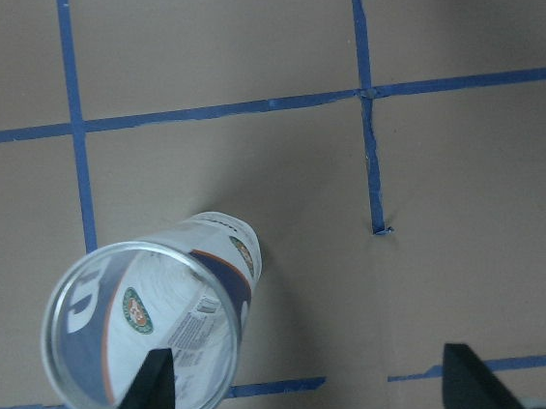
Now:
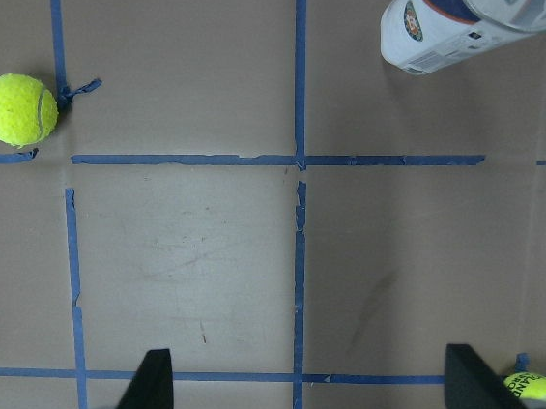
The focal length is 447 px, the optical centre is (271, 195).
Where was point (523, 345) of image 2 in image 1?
out of view
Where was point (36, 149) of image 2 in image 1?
out of view
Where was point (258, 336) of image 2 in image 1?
out of view
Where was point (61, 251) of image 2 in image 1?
out of view
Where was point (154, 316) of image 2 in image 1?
out of view
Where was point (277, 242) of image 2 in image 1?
out of view
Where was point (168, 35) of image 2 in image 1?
out of view
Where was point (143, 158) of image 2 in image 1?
out of view
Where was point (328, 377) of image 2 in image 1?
out of view
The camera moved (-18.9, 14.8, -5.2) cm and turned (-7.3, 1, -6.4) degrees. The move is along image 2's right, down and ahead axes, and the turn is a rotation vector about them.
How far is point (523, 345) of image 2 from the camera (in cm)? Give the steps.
Match in image 1: out of view, so can't triangulate
Estimated depth ≈ 47.7 cm
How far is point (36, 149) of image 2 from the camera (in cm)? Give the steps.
Match in image 1: out of view, so can't triangulate
Estimated depth ≈ 45.7 cm
